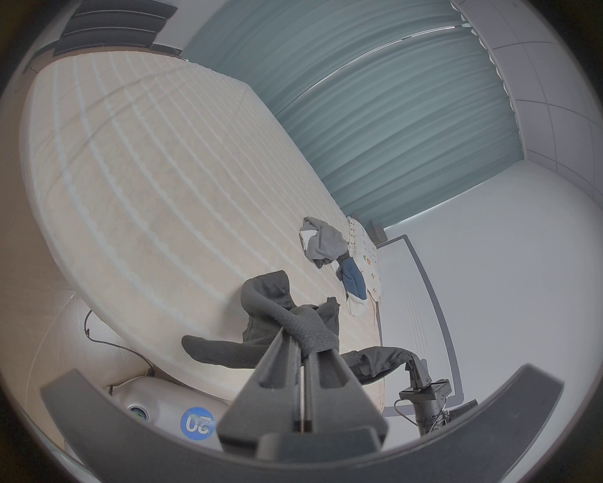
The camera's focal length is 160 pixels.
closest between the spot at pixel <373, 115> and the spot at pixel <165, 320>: the spot at pixel <165, 320>
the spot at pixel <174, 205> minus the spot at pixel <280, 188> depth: -0.407 m
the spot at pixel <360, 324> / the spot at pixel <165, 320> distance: 0.863 m
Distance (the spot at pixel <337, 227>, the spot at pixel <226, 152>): 0.853 m
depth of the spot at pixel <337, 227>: 1.130 m
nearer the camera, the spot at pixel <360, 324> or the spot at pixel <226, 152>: the spot at pixel <226, 152>
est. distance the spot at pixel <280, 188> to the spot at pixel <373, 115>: 1.279 m
